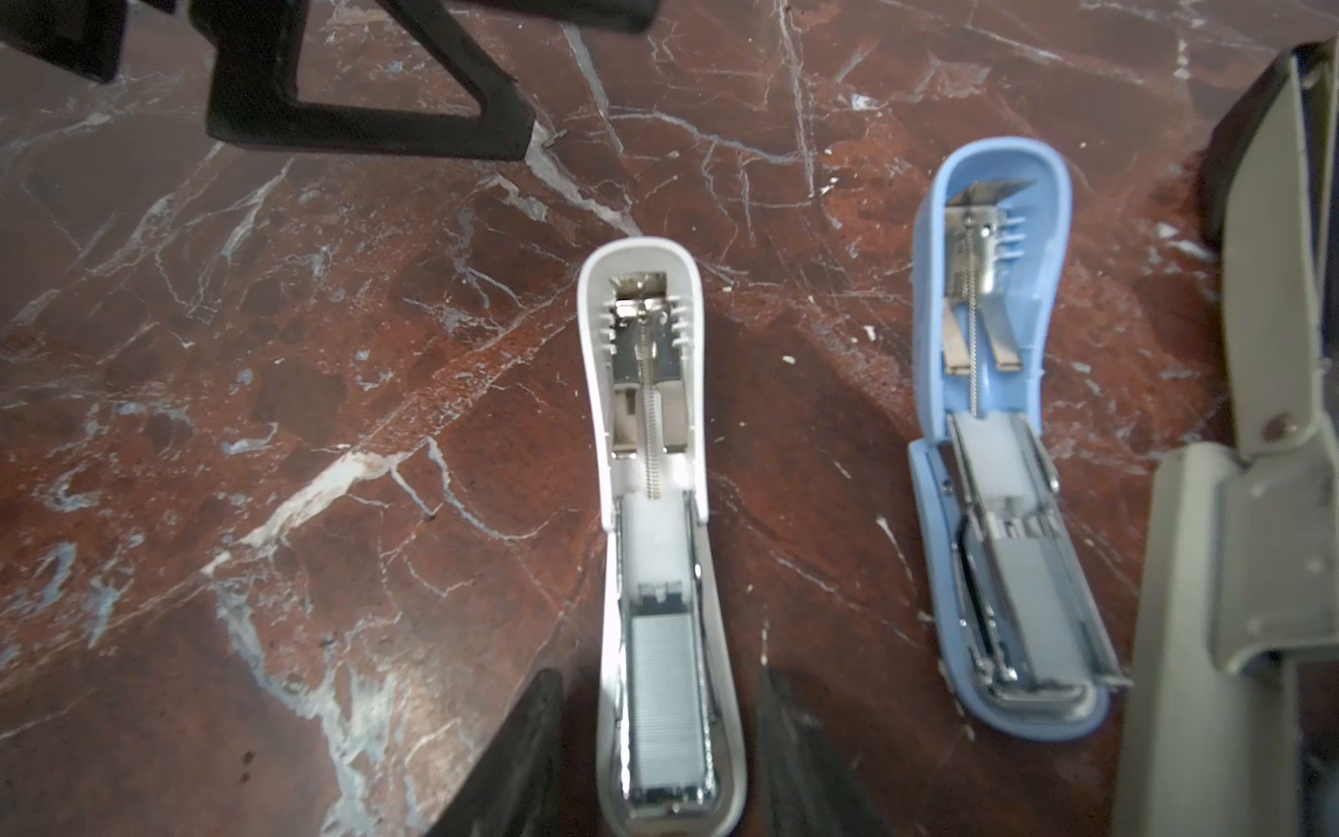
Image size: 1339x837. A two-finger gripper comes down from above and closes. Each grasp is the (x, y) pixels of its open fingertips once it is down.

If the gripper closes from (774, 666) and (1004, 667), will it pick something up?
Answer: No

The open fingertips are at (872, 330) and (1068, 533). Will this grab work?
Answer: No

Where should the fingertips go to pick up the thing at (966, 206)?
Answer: [[869, 462], [1070, 462]]

